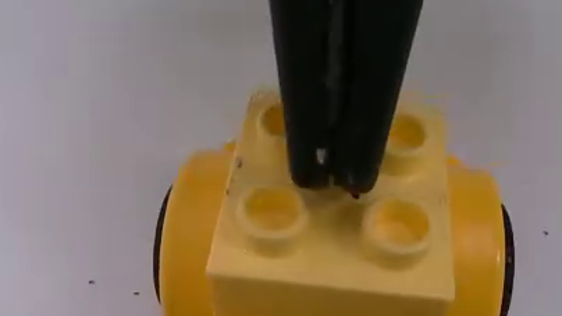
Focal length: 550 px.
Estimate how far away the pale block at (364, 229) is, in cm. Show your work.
Real size ≈ 3.2 cm
Edges: (219, 210), (452, 241)
Size in the image = √((452 − 219)² + (241 − 210)²) = 235 px
Depth = focal length × real size ÷ size in the image = 550 × 3.2 ÷ 235 = 7.5 cm
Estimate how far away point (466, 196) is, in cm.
9.0
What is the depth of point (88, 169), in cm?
13.7
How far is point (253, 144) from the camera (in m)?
0.078
